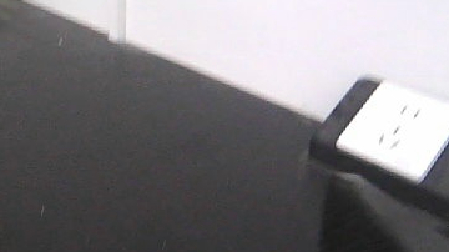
The physical width of the wall socket comes out to 8.4 centimeters.
The photo places the wall socket at a depth of 57.5 centimeters.
